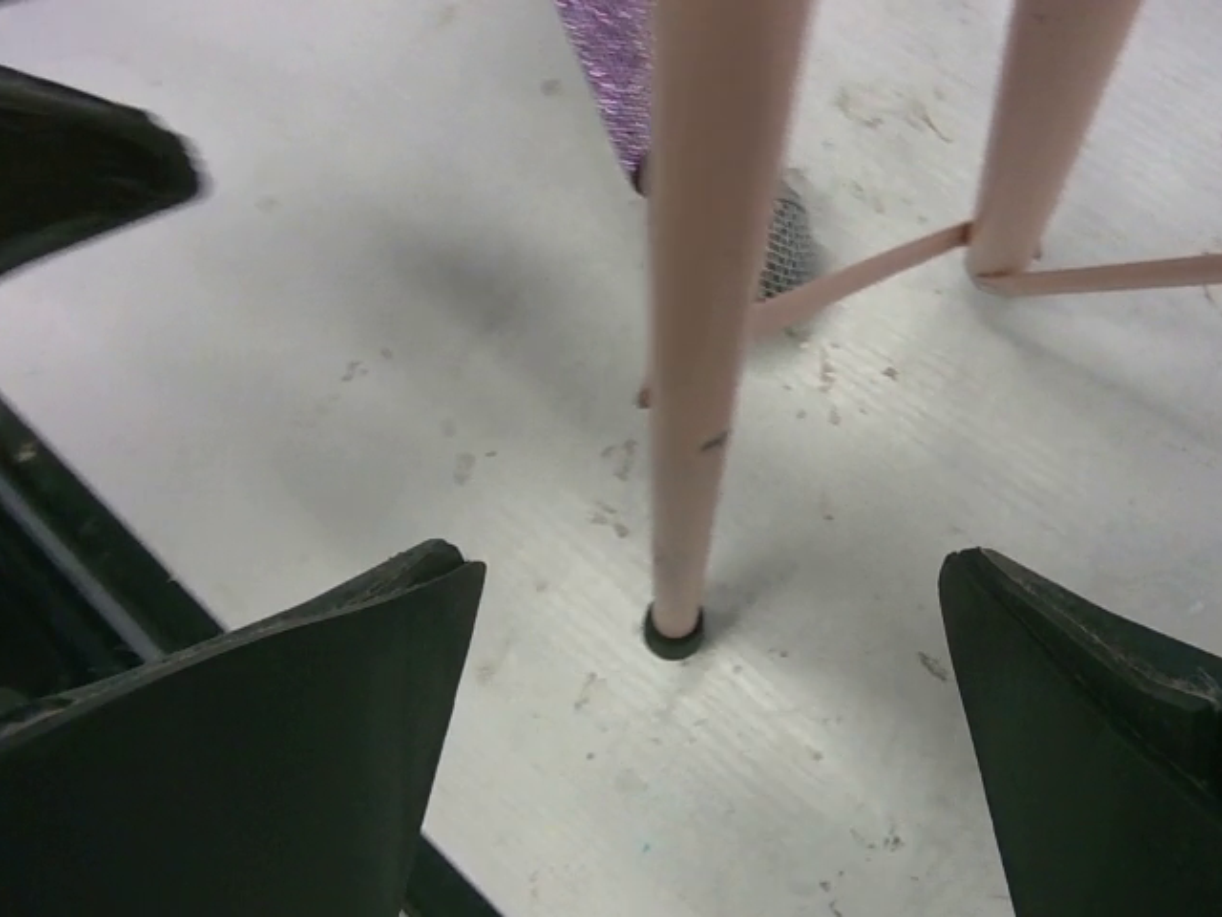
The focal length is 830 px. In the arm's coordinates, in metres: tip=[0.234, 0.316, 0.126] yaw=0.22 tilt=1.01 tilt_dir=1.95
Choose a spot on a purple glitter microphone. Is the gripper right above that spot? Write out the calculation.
Purple glitter microphone: at (623, 94)
Spot straight below the gripper: (803, 558)
Offset right in the image ≈ -0.049 m
Offset up in the image ≈ 0.143 m
Image right, in the arm's axes = (cos(yaw), sin(yaw)) = (cos(0.22), sin(0.22)) = (0.976, 0.218)
Image up, in the arm's axes = (-sin(yaw), cos(yaw)) = (-0.218, 0.976)
Move = offset right × image right + offset up × image up = -0.049 × (0.976, 0.218) + 0.143 × (-0.218, 0.976) = (-0.079, 0.129) m
Goal = tip + move = (0.234, 0.316) + (-0.079, 0.129) = (0.155, 0.445) m
Distance to move = √((-0.079)² + 0.129²) = 0.151 m
Lined up (within 0.02 m)? 0.151 ≥ 0.02, so no
